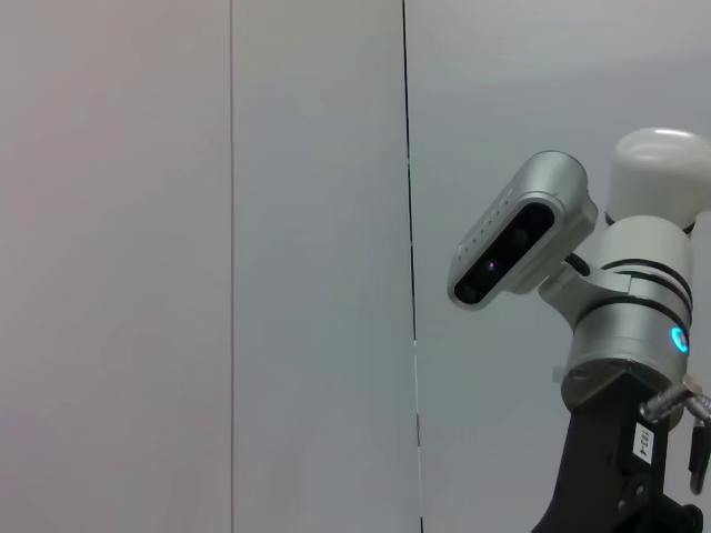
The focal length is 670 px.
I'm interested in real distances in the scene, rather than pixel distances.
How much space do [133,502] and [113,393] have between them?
0.080m

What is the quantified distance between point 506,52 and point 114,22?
1.888 ft

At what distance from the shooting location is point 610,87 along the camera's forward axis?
85.6 centimetres

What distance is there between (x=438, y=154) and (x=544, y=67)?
0.177 m

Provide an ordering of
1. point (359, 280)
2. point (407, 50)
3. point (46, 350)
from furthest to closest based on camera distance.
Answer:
point (407, 50) → point (359, 280) → point (46, 350)

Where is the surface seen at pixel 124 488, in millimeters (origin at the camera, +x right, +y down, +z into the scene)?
(-156, 153, 478)

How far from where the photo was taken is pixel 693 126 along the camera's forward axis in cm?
81.1

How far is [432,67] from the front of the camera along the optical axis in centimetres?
95.9

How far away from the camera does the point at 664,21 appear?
0.837 meters

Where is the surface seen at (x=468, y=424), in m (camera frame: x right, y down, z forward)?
(0.161, 0.208, 0.910)

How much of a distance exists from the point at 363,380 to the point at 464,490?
0.235 m

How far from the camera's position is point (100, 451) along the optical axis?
0.461 metres

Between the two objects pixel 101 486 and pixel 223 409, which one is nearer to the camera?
pixel 101 486

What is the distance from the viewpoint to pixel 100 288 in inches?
18.48

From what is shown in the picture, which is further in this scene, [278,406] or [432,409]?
[432,409]

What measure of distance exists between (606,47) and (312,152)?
0.415 metres

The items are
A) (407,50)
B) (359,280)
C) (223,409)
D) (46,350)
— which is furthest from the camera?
(407,50)

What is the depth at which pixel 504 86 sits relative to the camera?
91.4cm

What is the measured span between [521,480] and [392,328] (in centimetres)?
25.4

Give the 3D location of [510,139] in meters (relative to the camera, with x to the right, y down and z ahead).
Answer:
(0.216, -0.174, 0.904)

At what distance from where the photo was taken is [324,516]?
2.325ft

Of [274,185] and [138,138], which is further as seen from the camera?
[274,185]

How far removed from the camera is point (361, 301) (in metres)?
0.812
